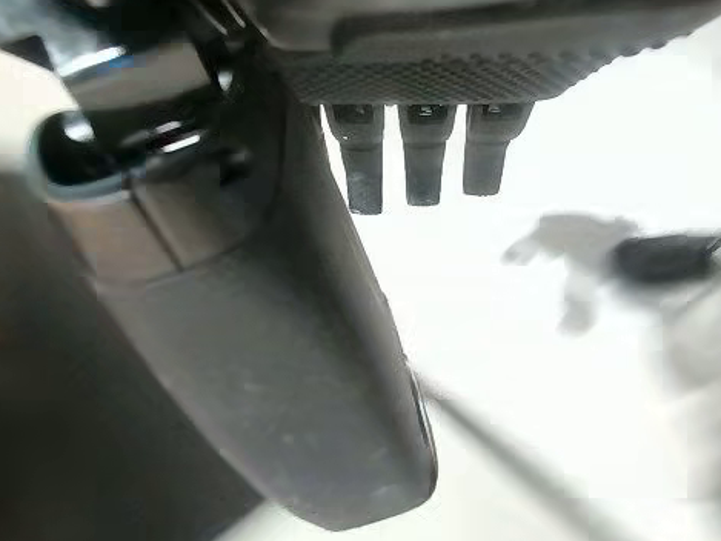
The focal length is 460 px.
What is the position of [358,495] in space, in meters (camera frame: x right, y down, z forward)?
(0.000, 0.047, 0.095)

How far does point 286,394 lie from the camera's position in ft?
0.238

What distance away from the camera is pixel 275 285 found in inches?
2.42

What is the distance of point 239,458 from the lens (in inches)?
3.22

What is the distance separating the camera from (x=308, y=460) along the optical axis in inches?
3.31

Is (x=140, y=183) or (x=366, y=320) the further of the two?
(x=366, y=320)

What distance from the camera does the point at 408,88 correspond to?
3.06 inches

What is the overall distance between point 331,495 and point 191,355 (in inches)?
1.82

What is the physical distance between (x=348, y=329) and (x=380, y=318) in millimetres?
11

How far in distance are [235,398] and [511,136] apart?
10.2 centimetres

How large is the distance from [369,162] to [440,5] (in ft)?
0.336

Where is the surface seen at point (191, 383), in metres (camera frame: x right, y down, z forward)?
(-0.025, 0.017, 0.070)

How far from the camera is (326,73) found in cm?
7.1

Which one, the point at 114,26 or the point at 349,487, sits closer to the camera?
the point at 114,26

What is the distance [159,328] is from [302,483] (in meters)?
0.044

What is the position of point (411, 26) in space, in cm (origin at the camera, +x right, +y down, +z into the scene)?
(0.6, -2.9, 5.7)

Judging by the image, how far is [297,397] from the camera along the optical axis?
0.073m

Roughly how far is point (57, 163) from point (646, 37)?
0.231 feet

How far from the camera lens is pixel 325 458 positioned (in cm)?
8.5

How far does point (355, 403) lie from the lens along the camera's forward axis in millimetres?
78

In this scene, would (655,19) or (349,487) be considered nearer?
(655,19)
